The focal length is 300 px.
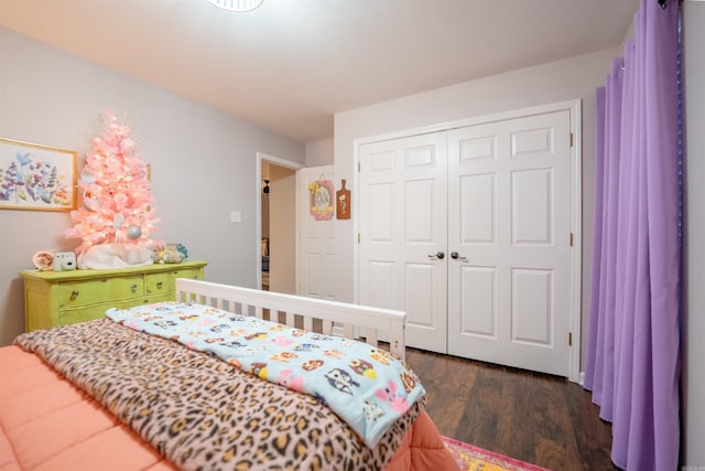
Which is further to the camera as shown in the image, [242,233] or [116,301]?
[242,233]

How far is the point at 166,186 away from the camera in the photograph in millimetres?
2787

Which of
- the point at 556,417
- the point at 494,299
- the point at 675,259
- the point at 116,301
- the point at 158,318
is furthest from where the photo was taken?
the point at 494,299

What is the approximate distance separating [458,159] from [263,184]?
5.04 metres

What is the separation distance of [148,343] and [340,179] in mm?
2424

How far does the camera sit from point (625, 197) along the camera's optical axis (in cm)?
150

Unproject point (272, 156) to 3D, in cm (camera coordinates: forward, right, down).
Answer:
(390, -103, -103)

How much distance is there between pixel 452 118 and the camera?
2.67 meters

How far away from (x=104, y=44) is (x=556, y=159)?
3.36 meters

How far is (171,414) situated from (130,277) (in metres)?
1.88

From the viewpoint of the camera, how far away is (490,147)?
8.24 feet

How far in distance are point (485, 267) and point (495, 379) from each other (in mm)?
865

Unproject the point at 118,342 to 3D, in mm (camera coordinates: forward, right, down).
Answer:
(1194, -928, 423)

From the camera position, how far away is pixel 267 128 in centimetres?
378

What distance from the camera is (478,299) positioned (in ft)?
8.47

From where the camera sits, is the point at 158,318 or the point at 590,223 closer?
the point at 158,318

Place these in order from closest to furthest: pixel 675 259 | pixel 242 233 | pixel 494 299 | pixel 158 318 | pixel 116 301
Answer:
pixel 675 259 → pixel 158 318 → pixel 116 301 → pixel 494 299 → pixel 242 233

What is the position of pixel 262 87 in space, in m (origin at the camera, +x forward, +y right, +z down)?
(2.71, -0.81, -1.32)

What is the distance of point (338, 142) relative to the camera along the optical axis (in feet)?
10.8

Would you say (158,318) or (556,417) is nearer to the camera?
(158,318)

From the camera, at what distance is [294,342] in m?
1.17

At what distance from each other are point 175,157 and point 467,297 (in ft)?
9.77

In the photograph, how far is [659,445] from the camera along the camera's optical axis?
1114 millimetres
